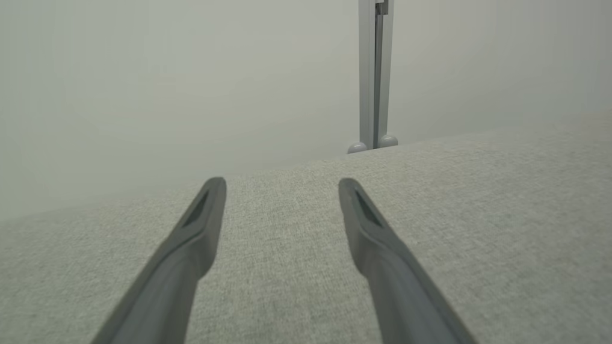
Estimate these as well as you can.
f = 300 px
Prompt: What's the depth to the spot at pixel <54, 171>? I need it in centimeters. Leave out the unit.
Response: 50.9

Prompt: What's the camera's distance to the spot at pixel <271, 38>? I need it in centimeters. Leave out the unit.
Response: 48.3

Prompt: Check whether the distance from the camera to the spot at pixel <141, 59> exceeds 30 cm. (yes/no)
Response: yes

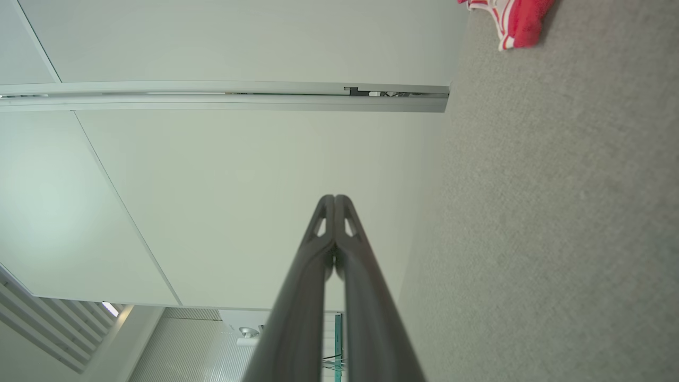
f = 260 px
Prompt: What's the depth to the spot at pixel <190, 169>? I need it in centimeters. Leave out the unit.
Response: 80.2

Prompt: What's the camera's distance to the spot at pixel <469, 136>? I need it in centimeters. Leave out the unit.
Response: 28.3

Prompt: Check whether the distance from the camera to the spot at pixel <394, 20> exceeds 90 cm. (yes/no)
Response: no

